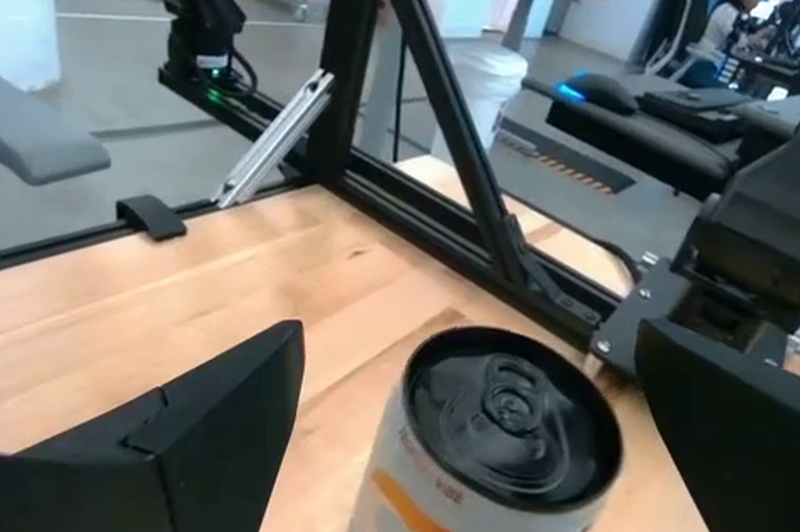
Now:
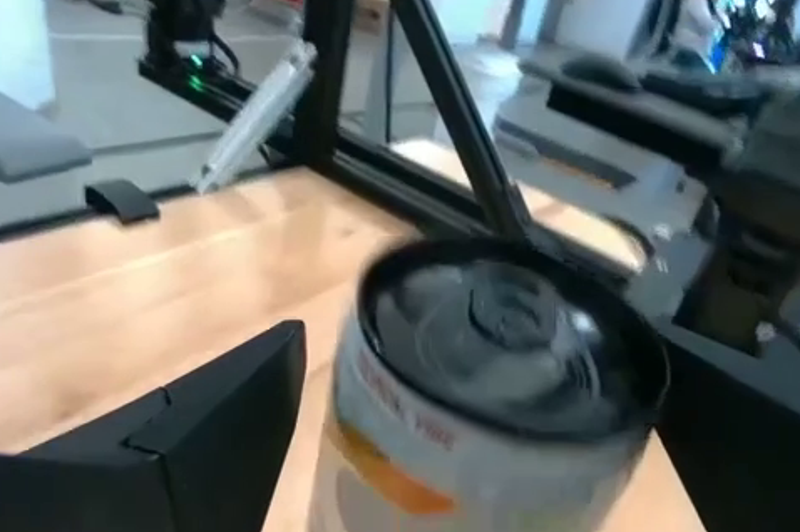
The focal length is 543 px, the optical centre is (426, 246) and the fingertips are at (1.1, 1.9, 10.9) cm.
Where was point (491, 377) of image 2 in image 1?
[493, 452]
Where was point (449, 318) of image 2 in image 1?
[465, 405]
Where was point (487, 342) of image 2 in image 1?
[492, 424]
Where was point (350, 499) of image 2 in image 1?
[384, 526]
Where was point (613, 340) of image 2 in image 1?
[586, 420]
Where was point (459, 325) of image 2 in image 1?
[472, 411]
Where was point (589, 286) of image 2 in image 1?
[573, 376]
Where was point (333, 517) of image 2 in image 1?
out of view
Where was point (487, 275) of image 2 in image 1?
[496, 367]
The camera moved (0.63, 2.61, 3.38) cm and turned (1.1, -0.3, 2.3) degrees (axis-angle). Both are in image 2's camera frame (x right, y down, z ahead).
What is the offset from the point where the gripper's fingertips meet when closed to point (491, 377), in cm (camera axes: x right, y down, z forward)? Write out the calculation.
Match in image 1: (493, 452)
Lens distortion: small
With the camera's turn undone = (493, 452) rotated by (-1.1, 0.3, -2.3) degrees = (505, 461)
Disparity in y = 461 − 377 = 84 px
Pixels from centre = 461 − 246 = 215 px
Depth = (focal length × move down − pixels from centre × move ahead) ÷ disparity = (543 × 2.61 − 215 × 3.38) ÷ 84 = (1417.23 − 726.7) ÷ 84 = 690.53 ÷ 84 = 8.2 cm
Right of the camera = (x − centre x) × depth ÷ focal length = (491 − 426) × 8.2 ÷ 543 = 1.0 cm
Down from the camera = (y − centre y) × depth ÷ focal length = (377 − 246) × 8.2 ÷ 543 = 2.0 cm
From the fingertips = (right, down, depth) − fingertips = (1.0, 2.0, 8.2) − (1.1, 1.9, 10.9) = (-0.1, 0.1, -2.7) cm
If I closed now, would that point be between the fingertips? maybe
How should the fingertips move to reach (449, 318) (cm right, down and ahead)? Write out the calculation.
Match in image 1: (465, 405)
Lens distortion: small
With the camera's turn undone = (465, 405) rotated by (-1.1, 0.3, -2.3) degrees = (475, 415)
Disparity in y = 415 − 318 = 97 px
Pixels from centre = 415 − 246 = 169 px
Depth = (focal length × move down − pixels from centre × move ahead) ÷ disparity = (543 × 2.61 − 169 × 3.38) ÷ 97 = (1417.23 − 571.22) ÷ 97 = 846.01 ÷ 97 = 8.7 cm
Right of the camera = (x − centre x) × depth ÷ focal length = (449 − 426) × 8.7 ÷ 543 = 0.4 cm
Down from the camera = (y − centre y) × depth ÷ focal length = (318 − 246) × 8.7 ÷ 543 = 1.2 cm
From the fingertips = (right, down, depth) − fingertips = (0.4, 1.2, 8.7) − (1.1, 1.9, 10.9) = (-0.7, -0.7, -2.2) cm
If I closed now, would that point be between the fingertips? maybe
